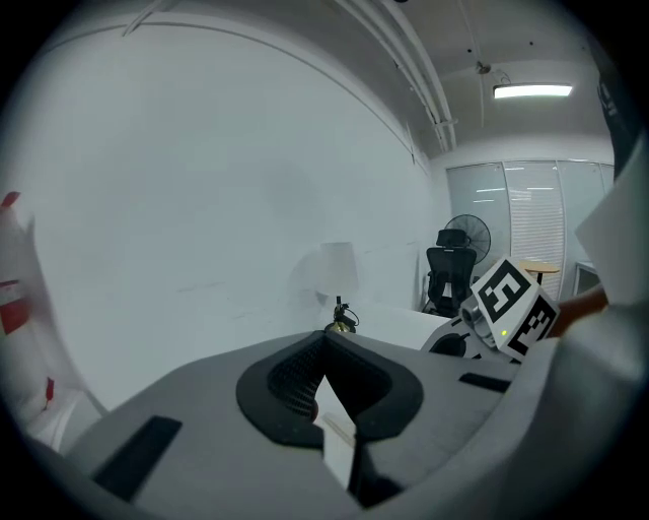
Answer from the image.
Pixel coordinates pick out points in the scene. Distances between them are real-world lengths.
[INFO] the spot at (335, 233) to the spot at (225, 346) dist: 58.3 centimetres
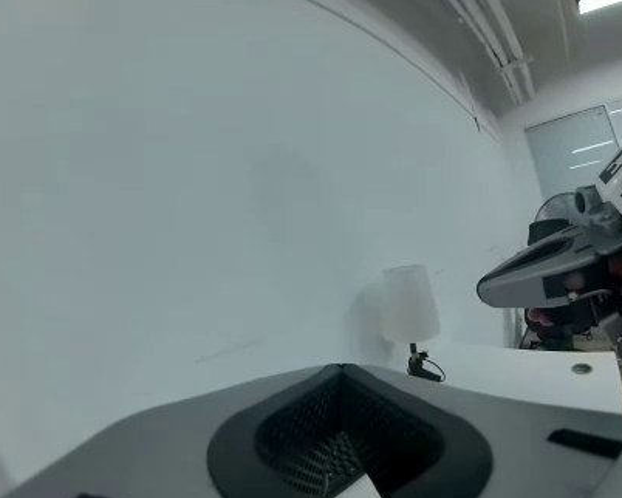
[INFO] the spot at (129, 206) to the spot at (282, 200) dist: 28.9 centimetres
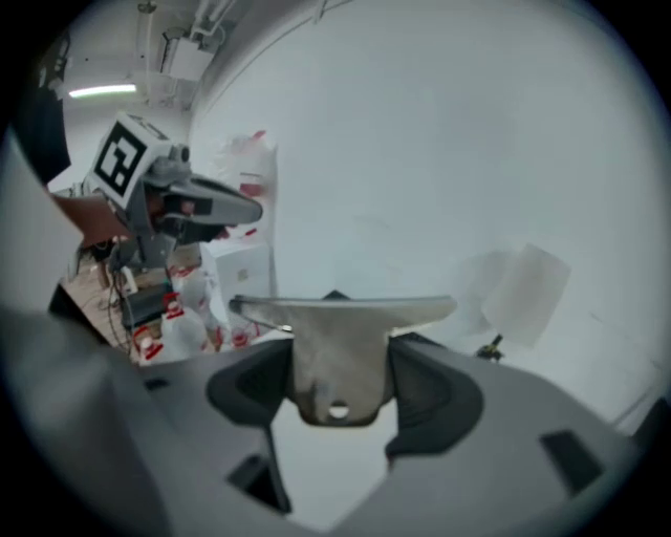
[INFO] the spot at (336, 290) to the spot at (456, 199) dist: 48.7 centimetres
